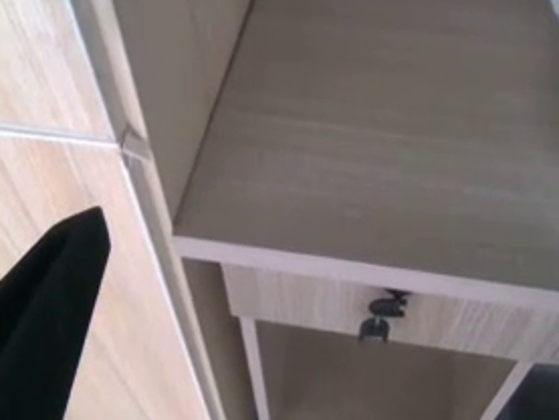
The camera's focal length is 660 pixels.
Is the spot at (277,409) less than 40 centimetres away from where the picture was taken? No
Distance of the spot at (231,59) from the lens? About 60.4 centimetres.
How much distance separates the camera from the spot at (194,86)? About 50.4 centimetres from the camera.
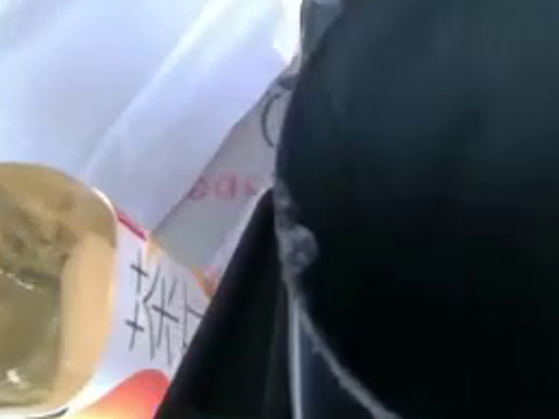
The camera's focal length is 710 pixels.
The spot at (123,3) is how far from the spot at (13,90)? About 6.1 centimetres, straight-line.
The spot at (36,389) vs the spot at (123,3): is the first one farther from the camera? No
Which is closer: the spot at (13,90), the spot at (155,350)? That would be the spot at (155,350).
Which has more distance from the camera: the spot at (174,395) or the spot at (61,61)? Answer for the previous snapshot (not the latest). the spot at (174,395)
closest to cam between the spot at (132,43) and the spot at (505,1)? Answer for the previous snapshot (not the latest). It looks like the spot at (132,43) is nearer.
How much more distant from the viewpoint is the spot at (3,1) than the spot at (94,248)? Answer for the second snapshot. 14.3 centimetres behind.
